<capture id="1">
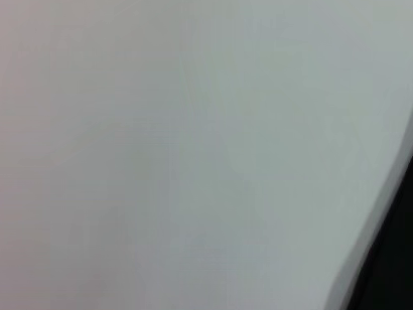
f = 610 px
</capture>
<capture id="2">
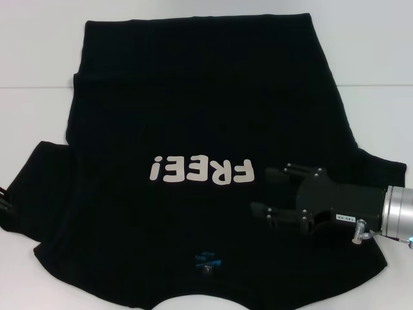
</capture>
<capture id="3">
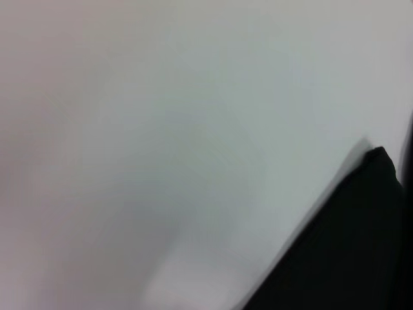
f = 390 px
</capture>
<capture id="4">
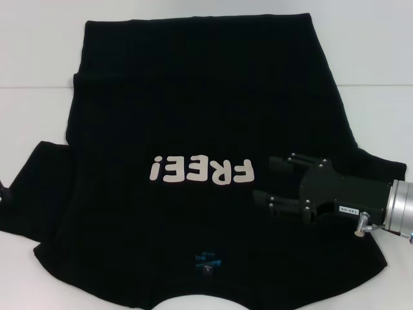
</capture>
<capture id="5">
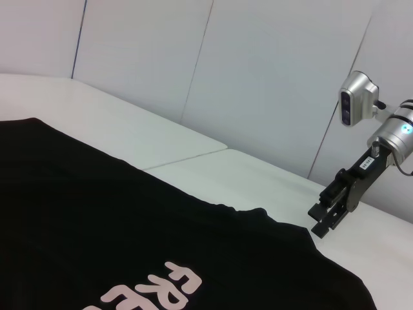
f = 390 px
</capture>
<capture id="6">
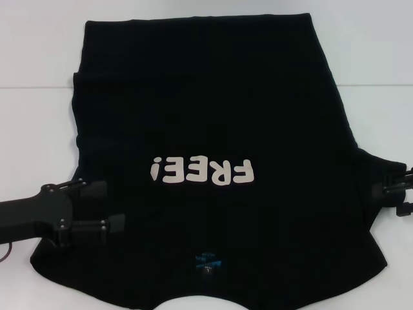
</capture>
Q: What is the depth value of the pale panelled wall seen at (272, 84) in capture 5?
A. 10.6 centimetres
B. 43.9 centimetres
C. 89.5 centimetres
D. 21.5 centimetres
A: C
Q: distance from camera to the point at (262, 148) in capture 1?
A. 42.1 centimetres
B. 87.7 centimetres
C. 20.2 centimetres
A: C
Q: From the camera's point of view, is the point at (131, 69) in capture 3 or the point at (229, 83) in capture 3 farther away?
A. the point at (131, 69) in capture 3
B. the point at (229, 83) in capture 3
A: B
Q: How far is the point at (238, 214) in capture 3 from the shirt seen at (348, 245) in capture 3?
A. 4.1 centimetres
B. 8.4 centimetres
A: B
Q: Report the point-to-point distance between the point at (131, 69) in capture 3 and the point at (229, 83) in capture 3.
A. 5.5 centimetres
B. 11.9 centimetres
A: A
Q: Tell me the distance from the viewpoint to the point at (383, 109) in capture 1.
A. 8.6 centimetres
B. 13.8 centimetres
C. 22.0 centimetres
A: C
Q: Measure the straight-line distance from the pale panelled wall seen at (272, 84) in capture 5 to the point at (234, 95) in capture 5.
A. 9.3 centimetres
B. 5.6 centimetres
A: A
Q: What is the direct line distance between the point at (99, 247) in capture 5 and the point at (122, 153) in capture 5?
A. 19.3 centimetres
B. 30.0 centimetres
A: B
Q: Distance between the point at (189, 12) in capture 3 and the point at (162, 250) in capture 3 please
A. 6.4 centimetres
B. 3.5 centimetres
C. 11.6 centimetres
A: C
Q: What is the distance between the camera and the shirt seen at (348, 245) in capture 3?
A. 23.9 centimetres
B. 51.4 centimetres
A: A
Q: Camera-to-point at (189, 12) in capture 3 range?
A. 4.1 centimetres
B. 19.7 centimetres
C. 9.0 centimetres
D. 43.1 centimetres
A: B
